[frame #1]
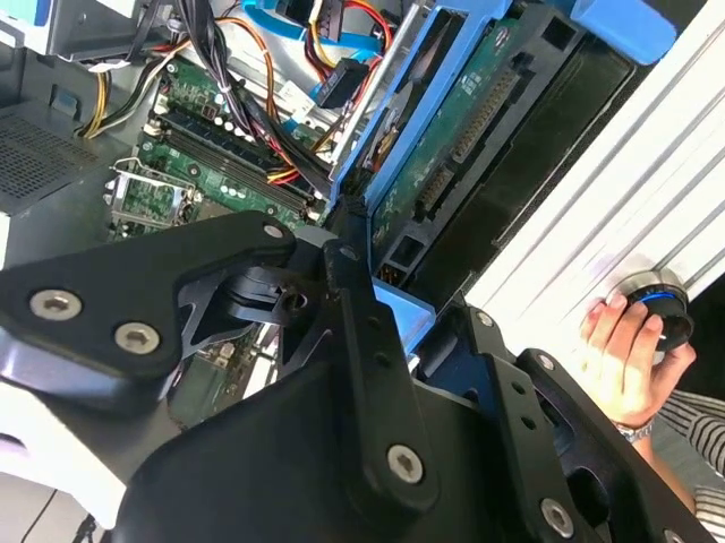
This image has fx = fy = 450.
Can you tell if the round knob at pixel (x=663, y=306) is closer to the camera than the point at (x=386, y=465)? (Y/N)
N
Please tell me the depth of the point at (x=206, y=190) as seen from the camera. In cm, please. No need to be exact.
40 cm
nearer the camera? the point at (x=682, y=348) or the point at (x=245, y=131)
the point at (x=245, y=131)
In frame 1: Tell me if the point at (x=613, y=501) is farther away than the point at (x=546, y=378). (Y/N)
N
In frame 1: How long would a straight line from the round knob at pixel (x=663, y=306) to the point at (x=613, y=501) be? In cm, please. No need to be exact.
40 cm
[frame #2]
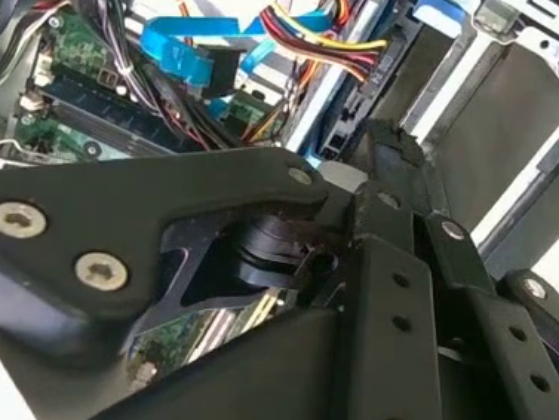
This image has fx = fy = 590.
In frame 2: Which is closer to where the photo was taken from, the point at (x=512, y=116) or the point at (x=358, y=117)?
the point at (x=358, y=117)
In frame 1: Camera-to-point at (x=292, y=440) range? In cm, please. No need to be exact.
7 cm
